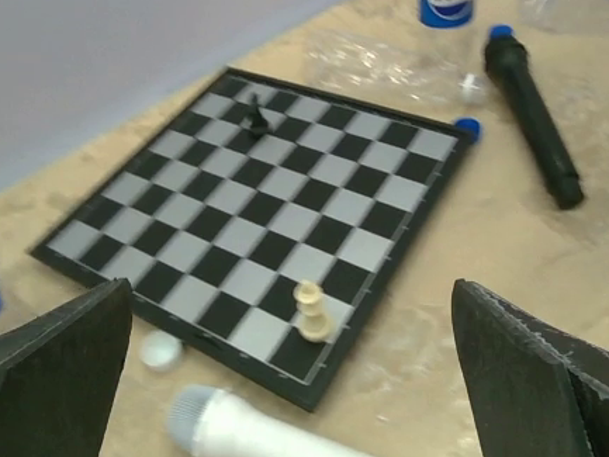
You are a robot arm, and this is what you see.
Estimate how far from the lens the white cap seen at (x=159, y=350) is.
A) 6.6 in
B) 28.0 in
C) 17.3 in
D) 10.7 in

C

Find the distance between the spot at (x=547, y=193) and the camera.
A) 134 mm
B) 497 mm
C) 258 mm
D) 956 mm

B

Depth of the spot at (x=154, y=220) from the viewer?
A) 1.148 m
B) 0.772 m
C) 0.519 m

C

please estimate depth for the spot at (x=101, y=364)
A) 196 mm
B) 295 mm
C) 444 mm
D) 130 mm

D

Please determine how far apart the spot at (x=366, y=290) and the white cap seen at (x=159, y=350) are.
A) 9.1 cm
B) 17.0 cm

B

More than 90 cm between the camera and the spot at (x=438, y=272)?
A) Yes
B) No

B

